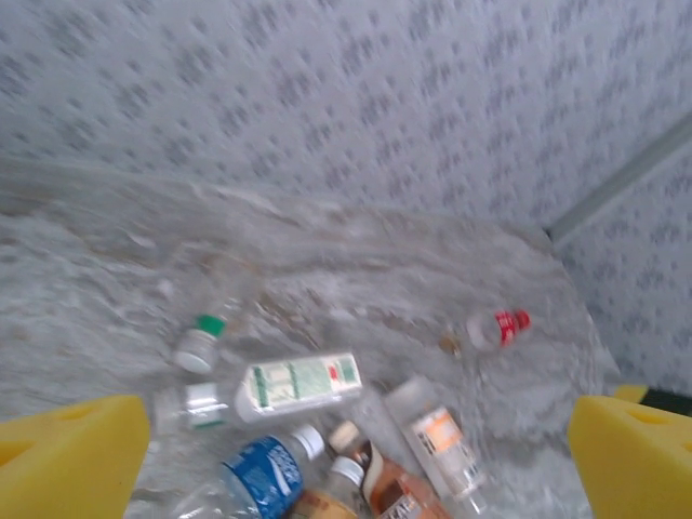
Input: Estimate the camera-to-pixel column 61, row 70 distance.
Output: 17.4 inches
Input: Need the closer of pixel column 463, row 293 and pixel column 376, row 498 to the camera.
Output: Pixel column 376, row 498
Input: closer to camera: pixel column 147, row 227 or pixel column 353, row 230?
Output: Pixel column 147, row 227
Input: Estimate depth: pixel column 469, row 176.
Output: 29.0 inches
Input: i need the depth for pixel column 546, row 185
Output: 31.7 inches
